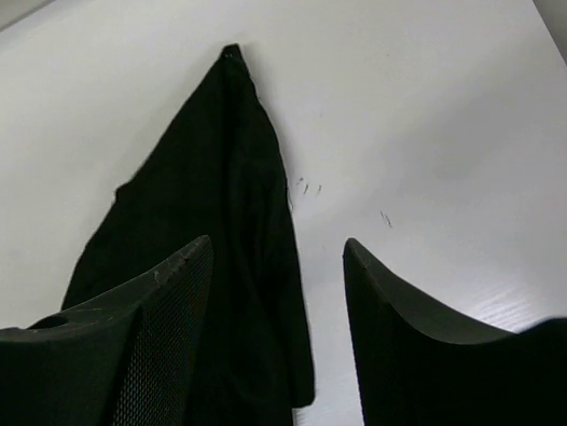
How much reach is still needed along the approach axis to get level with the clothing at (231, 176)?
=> Approximately 20.7 cm.
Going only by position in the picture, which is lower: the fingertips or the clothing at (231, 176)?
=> The fingertips.
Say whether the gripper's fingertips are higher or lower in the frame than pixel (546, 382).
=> Higher.
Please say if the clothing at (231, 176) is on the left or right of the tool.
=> Left.
